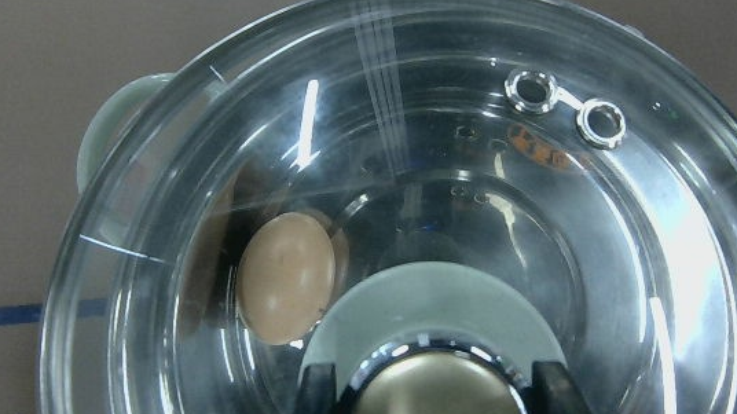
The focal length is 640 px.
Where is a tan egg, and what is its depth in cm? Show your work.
Position in the image: (289, 264)
Endpoints: (286, 213), (286, 341)
Size in the image = 341 - 213 = 128 px
Real size ≈ 5.3 cm
Distance = focal length × real size / size in the image = 640 × 5.3 / 128 = 26.5 cm
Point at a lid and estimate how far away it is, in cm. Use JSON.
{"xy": [502, 134], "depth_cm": 24.4}
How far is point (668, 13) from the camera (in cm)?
34.8
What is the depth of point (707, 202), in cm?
21.4
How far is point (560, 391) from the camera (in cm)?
13.8
